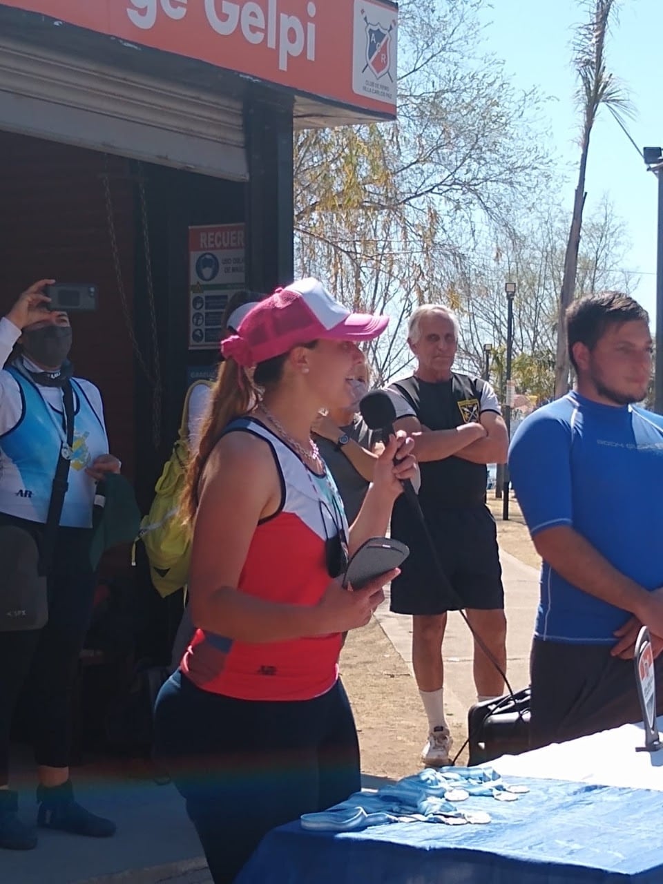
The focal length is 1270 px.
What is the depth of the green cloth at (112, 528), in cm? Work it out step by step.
Edge pixels: (105, 475), (97, 568)
Actual span ≈ 34.8 cm
Span in the image = sqrt((105 - 97)^2 + (568 - 475)^2) = 93 px
Depth = focal length * actual span / span in the image = 1270 * 34.8 / 93 = 475.2 cm
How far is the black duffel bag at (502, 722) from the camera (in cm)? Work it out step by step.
Edge pixels: (529, 688), (468, 765)
Actual span ≈ 30.1 cm
Span in the image = sqrt((529 - 468)^2 + (765 - 688)^2) = 98 px
Depth = focal length * actual span / span in the image = 1270 * 30.1 / 98 = 390.1 cm
